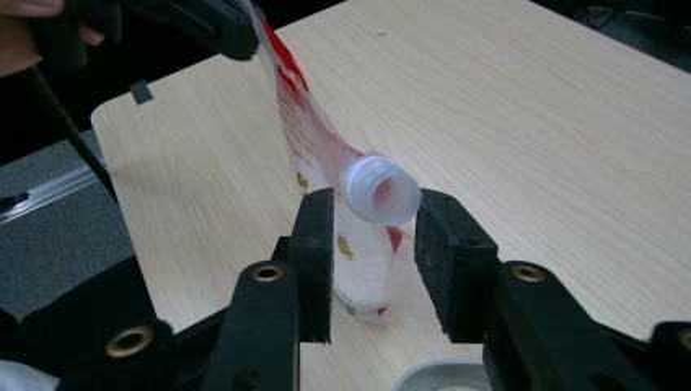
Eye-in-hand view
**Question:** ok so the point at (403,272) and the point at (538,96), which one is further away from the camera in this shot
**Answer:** My answer is the point at (538,96).

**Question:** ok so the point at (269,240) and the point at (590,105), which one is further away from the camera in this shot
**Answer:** My answer is the point at (590,105).

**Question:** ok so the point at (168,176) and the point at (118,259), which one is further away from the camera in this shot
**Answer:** My answer is the point at (118,259).

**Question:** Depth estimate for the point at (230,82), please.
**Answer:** Its depth is about 45 centimeters.

